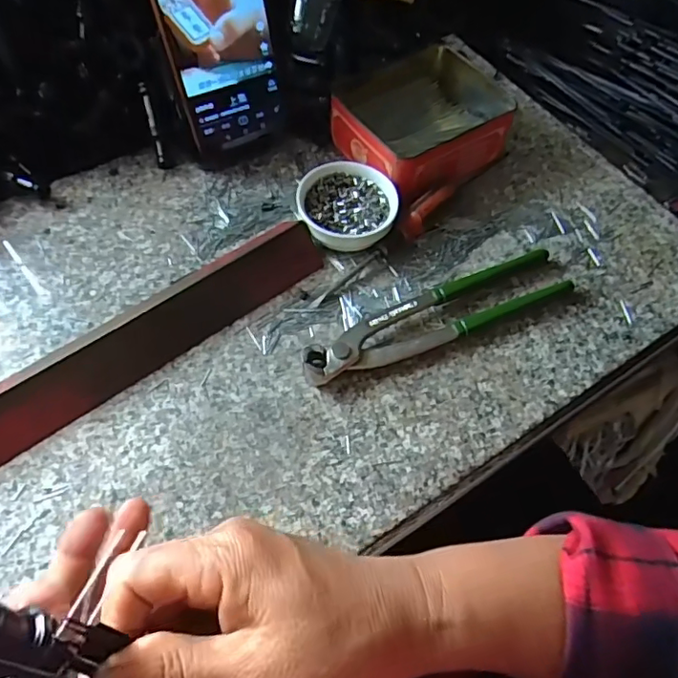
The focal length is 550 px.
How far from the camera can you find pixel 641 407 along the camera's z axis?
0.82 meters

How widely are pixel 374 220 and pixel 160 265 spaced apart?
0.16 m

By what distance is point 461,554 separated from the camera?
0.23 meters

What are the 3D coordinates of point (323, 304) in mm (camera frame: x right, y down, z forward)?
(-11, -24, 381)

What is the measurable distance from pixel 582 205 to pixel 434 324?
17.6 centimetres

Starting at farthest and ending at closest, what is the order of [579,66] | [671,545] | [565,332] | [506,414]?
[579,66] → [565,332] → [506,414] → [671,545]

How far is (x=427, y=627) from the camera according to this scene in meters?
0.21

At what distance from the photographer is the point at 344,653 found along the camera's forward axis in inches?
7.54

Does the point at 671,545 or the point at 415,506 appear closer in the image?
the point at 671,545

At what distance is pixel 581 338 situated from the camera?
38.0 centimetres

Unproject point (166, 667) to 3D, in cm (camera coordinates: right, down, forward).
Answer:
(-5.8, 11.1, 18.5)

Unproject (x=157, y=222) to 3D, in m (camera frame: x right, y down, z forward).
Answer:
(-0.137, -0.088, 0.413)

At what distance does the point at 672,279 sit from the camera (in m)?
0.41

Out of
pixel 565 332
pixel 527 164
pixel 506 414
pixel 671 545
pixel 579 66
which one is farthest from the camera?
pixel 579 66

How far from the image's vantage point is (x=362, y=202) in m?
0.41

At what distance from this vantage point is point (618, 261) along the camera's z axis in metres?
0.42

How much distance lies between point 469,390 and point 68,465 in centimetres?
24.7

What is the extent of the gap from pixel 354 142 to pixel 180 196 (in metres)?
0.14

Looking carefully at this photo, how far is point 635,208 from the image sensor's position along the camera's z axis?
0.45 metres

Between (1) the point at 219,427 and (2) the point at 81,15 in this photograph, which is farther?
(2) the point at 81,15

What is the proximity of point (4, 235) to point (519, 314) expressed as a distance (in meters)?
0.38

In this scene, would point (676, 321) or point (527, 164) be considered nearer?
point (676, 321)

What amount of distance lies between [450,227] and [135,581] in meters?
0.32
